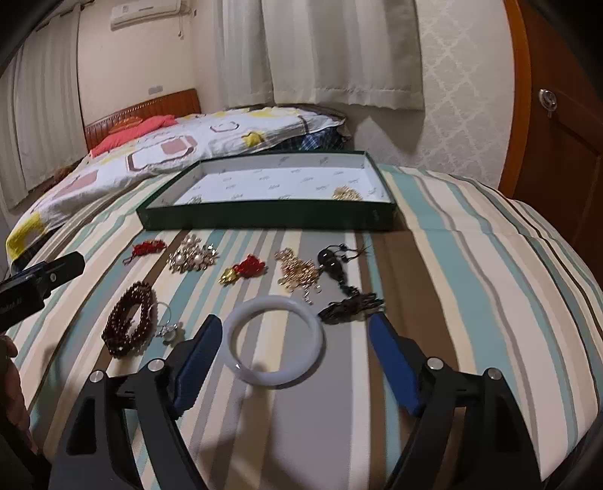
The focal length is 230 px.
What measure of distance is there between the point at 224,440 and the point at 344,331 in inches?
4.25

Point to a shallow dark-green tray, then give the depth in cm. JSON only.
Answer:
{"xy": [264, 220], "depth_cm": 25.1}

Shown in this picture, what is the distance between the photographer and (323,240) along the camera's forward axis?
0.236m

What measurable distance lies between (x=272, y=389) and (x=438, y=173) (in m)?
0.573

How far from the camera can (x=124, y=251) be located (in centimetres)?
24.5

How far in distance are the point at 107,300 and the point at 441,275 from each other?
0.336m

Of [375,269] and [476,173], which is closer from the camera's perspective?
[375,269]

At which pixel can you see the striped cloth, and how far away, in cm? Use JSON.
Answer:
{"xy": [471, 301], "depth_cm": 15.6}

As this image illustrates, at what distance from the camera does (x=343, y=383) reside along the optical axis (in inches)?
4.86

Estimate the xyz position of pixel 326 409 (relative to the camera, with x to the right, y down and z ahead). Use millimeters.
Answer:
(19, 87, 112)

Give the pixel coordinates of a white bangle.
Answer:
(274, 345)

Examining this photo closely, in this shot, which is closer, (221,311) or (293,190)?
(221,311)

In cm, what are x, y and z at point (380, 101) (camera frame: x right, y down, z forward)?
(32.3, -58.3, 66.6)

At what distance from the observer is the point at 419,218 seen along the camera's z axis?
26.0 centimetres

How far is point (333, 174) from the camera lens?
1.230 feet

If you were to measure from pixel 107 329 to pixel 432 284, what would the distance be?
28.8cm

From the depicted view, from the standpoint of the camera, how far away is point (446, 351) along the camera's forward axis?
128 mm

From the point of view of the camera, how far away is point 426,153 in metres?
0.716

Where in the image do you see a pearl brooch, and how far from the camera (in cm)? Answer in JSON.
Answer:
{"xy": [193, 258], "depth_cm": 21.1}

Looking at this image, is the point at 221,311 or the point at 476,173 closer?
the point at 221,311

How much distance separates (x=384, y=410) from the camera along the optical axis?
0.348ft
